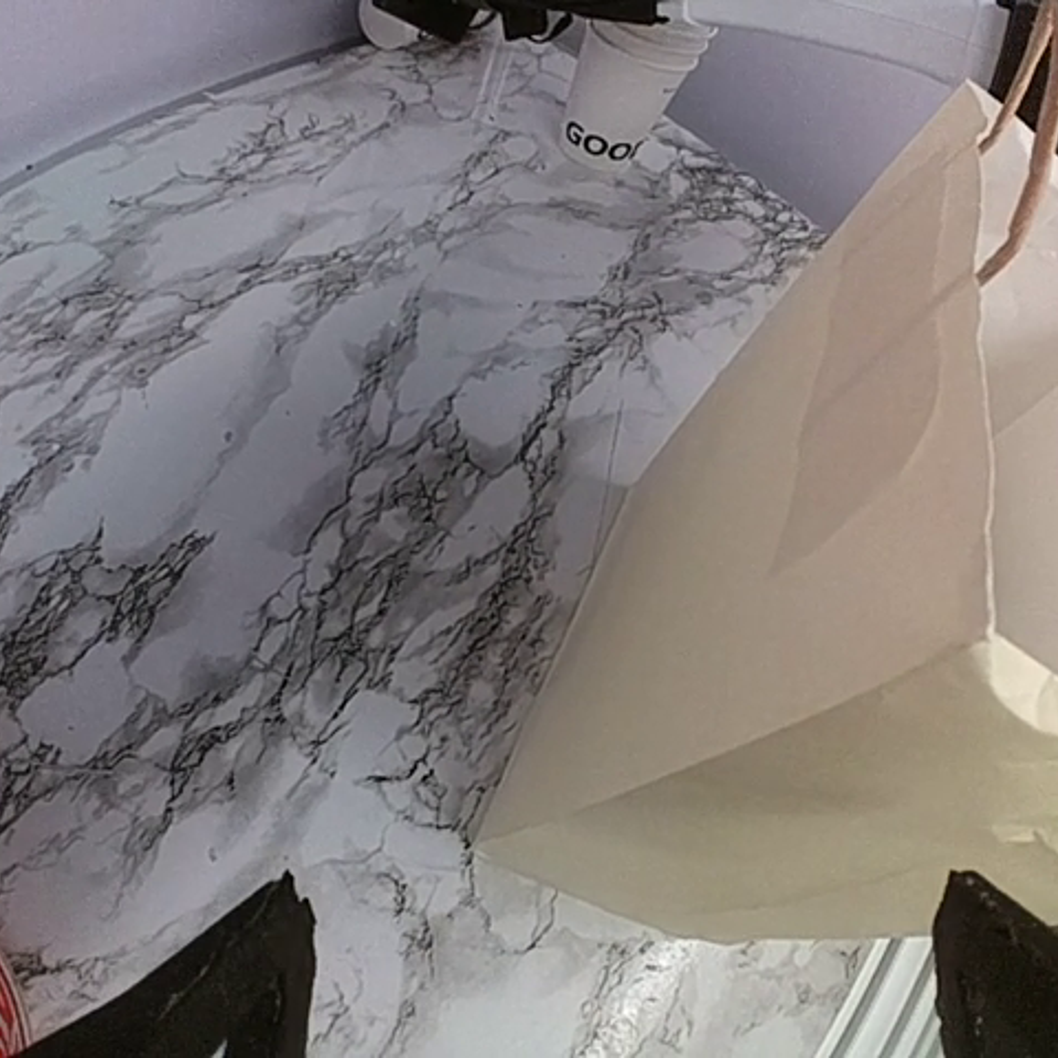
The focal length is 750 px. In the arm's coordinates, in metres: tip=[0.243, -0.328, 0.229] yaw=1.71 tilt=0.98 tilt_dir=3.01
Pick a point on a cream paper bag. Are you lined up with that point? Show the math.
Cream paper bag: at (926, 600)
Spot straight below the gripper: (426, 914)
Error right in the image ≈ 0.022 m
Error up in the image ≈ 0.035 m
Image right, in the arm's axes = (cos(yaw), sin(yaw)) = (cos(1.71), sin(1.71)) = (-0.139, 0.990)
Image up, in the arm's axes = (-sin(yaw), cos(yaw)) = (-0.990, -0.139)
Move = error right × image right + error up × image up = 0.022 × (-0.139, 0.990) + 0.035 × (-0.990, -0.139) = (-0.038, 0.017) m
New position = tip + move = (0.243, -0.328) + (-0.038, 0.017) = (0.205, -0.311) m
Length of the move = √((-0.038)² + 0.017²) = 0.042 m
Lined up (within 0.02 m)? 0.042 ≥ 0.02, so no
